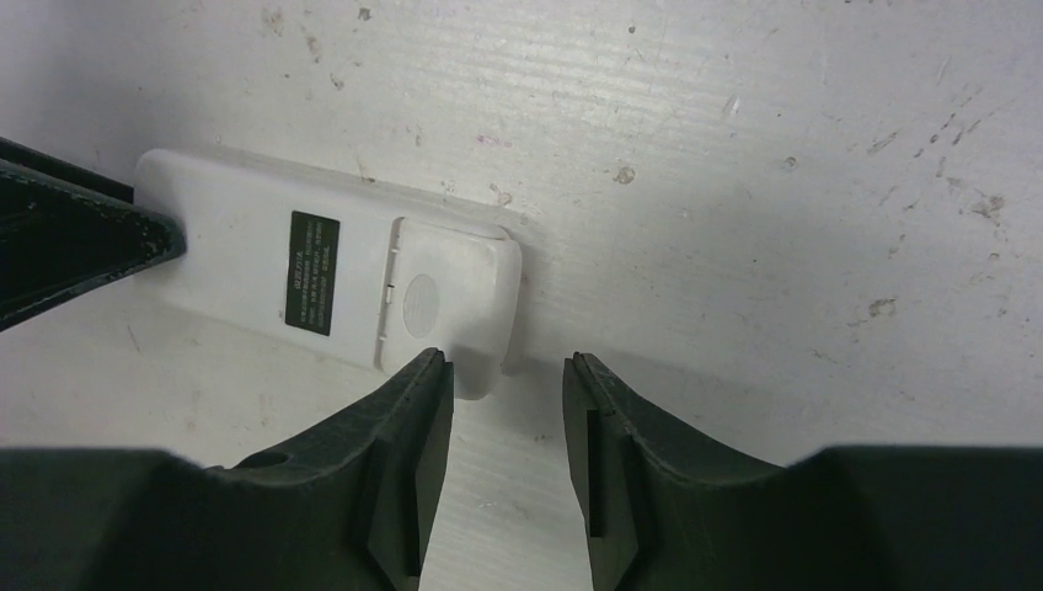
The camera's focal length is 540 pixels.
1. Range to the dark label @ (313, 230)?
6.4 in
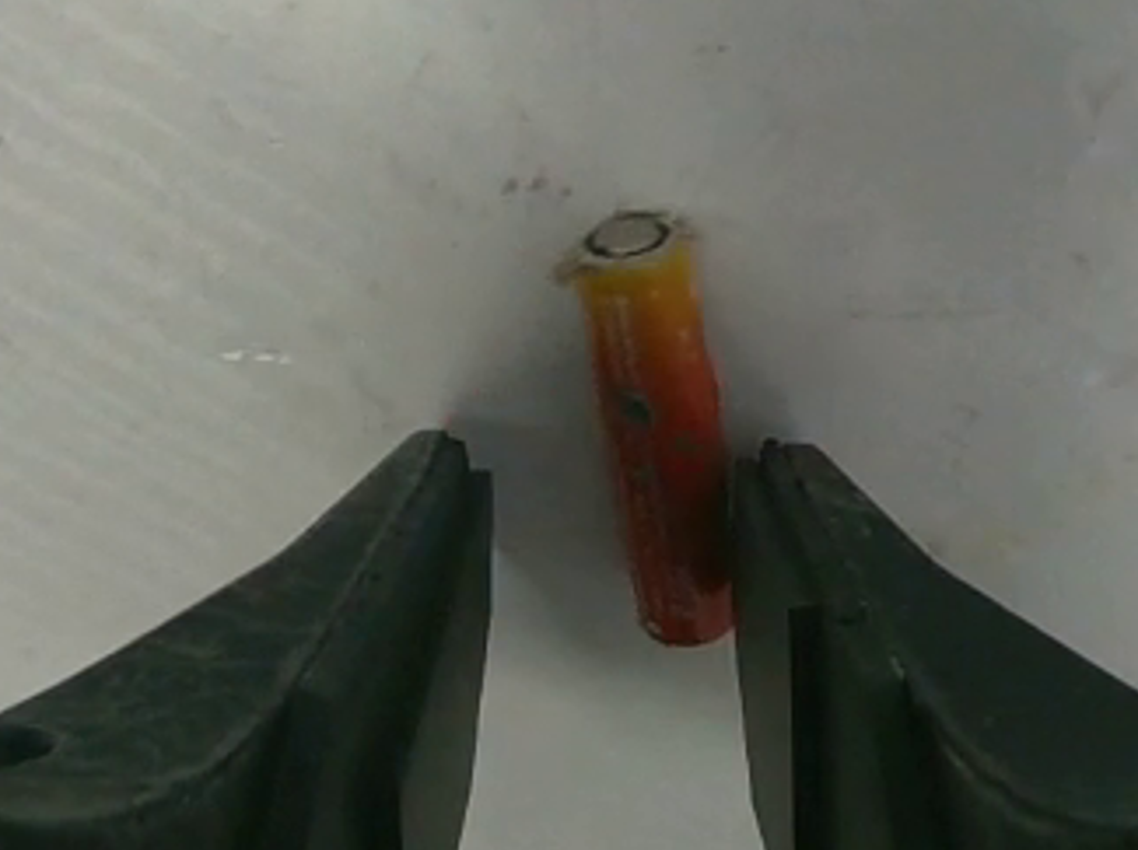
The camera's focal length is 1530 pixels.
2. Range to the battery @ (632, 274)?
5.4 in
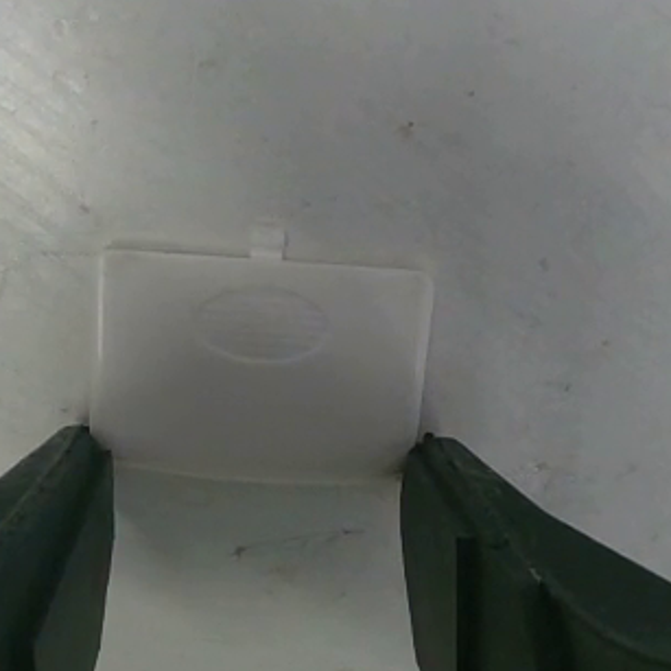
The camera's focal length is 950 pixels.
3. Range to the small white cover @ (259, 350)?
5.5 in
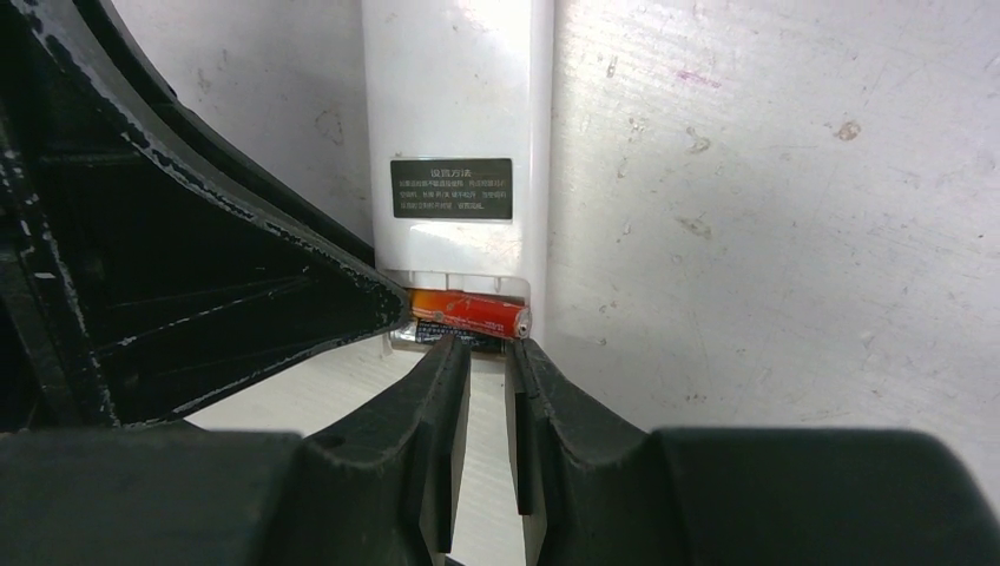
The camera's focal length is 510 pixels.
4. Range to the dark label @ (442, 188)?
5.9 in
